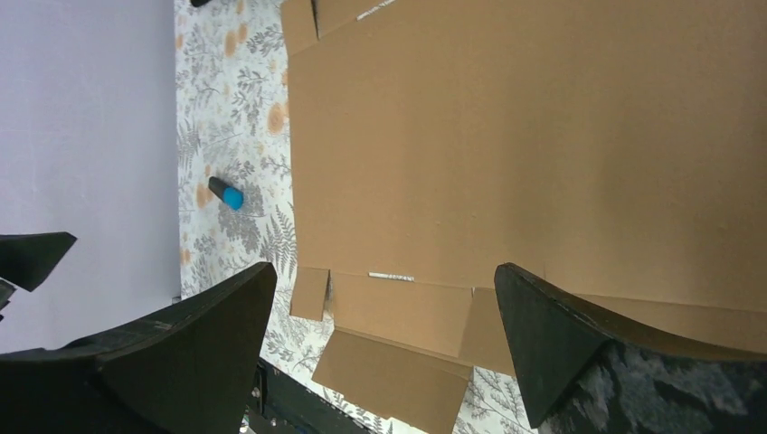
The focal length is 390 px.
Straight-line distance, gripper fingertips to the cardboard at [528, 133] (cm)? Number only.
17.7
